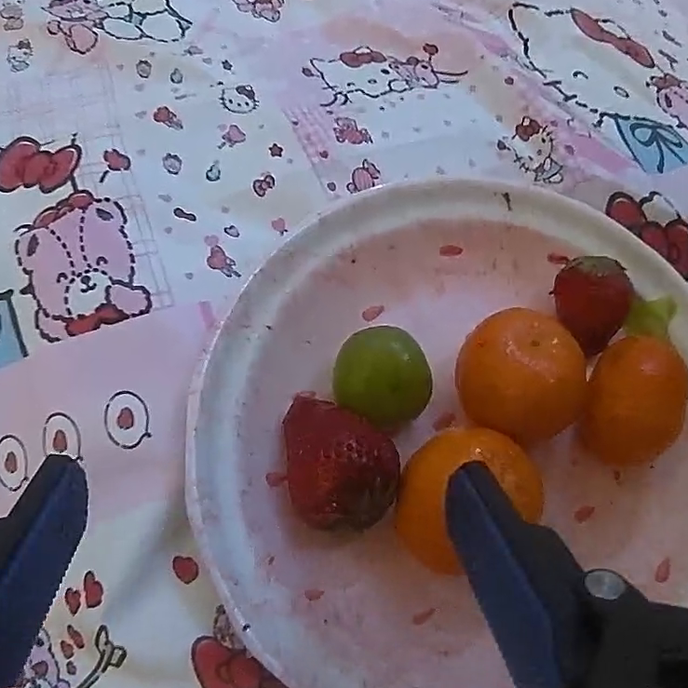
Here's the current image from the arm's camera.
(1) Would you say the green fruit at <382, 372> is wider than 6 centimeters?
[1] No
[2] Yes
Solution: 1
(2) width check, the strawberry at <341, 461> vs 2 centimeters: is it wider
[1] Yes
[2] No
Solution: 1
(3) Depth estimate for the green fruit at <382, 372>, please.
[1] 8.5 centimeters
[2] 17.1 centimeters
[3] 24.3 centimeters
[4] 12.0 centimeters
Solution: 2
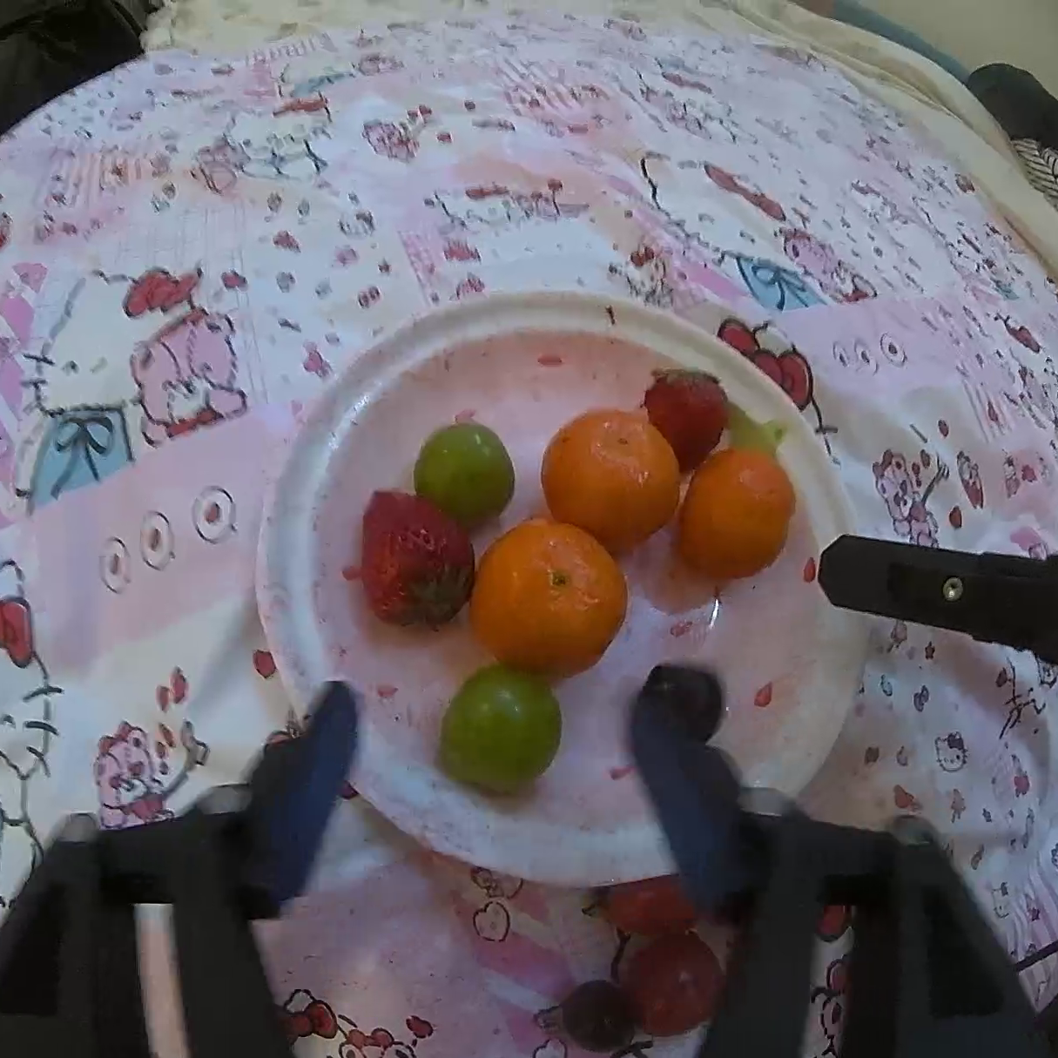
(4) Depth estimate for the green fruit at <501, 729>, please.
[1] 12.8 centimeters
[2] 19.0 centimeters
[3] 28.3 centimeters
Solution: 1
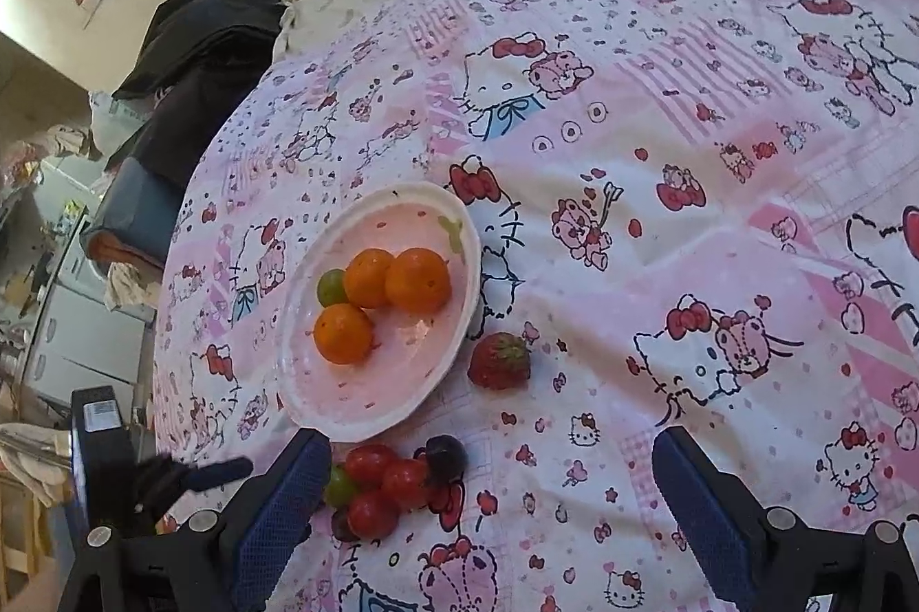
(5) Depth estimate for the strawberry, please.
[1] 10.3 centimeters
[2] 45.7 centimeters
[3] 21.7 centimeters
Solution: 3
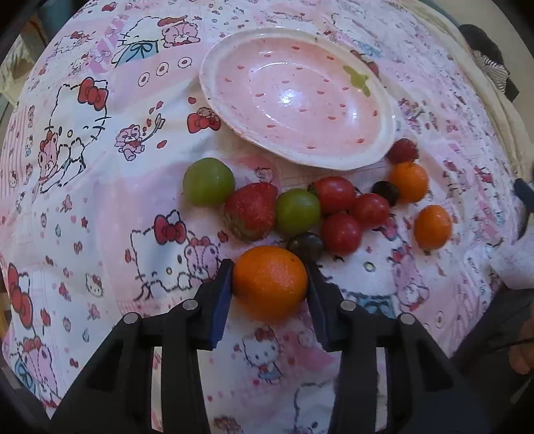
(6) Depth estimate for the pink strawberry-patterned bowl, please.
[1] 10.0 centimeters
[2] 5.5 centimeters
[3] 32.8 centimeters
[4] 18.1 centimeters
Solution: 4
